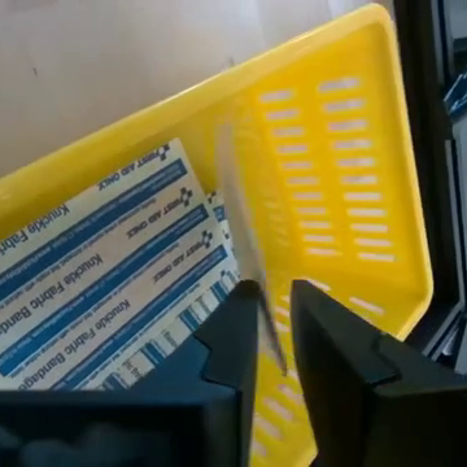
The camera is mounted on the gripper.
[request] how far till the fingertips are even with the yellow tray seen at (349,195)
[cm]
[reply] roughly 6.0 centimeters
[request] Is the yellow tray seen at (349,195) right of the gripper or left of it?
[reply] right
